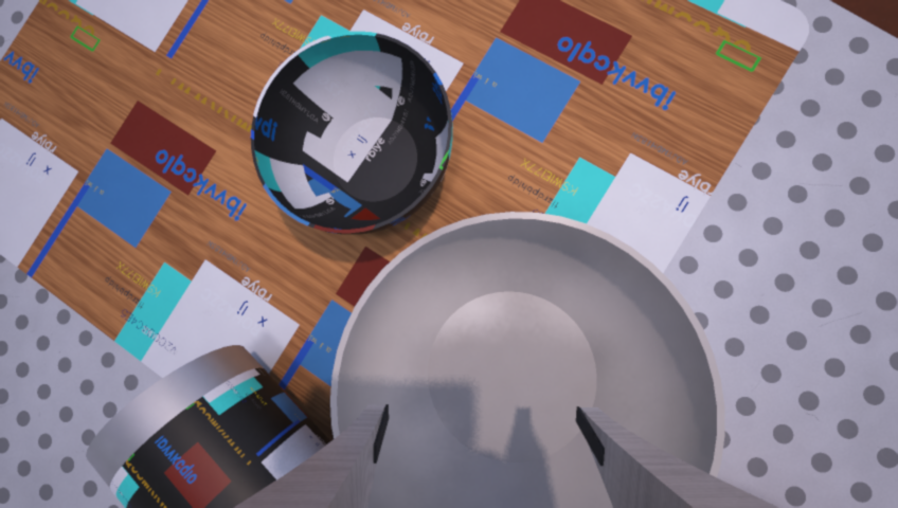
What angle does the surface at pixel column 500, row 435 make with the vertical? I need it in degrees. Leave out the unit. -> 90
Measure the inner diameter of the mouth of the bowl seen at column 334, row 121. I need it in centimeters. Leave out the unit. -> 9
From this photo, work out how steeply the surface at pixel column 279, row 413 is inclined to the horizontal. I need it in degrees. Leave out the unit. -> 83
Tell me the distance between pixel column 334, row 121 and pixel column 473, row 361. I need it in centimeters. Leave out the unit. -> 14
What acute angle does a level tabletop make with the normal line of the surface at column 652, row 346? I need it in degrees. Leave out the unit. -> 37
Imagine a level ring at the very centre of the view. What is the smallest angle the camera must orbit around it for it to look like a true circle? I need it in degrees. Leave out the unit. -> 8
